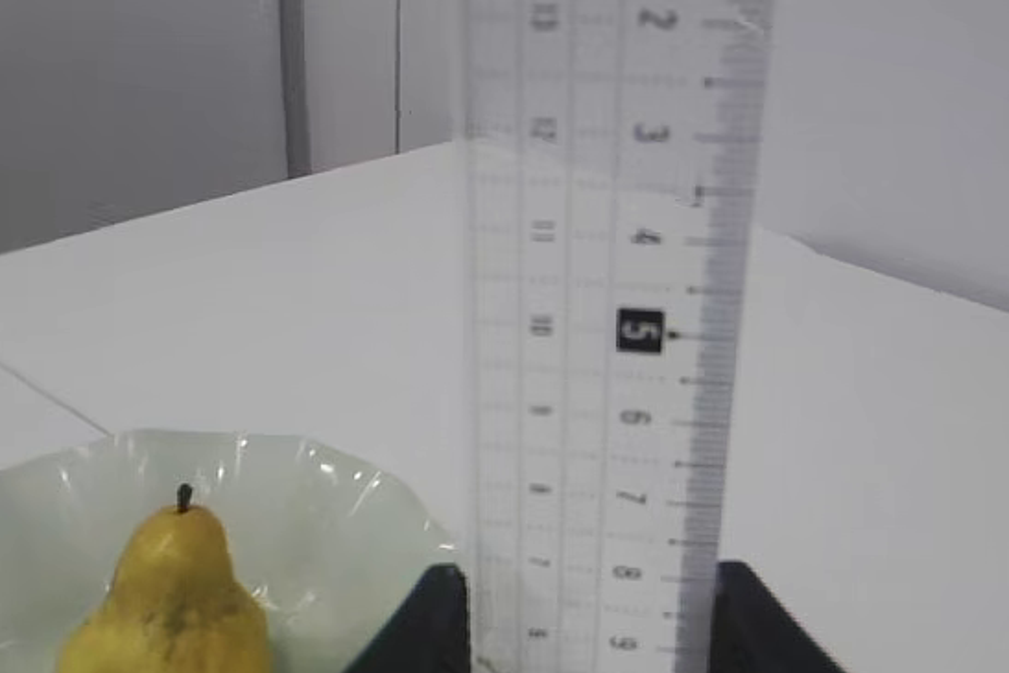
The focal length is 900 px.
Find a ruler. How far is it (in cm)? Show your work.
Pixel: (615, 417)
Edge pixels: (474, 435), (727, 435)
Apparent span = 727 − 474 = 253 px
Real span ≈ 2.9 cm
Distance from the camera = focal length × real span ÷ apparent span = 900 × 2.9 ÷ 253 = 10.3 cm
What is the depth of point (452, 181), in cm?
91.4
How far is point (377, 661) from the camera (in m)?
0.092
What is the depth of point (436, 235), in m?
0.787
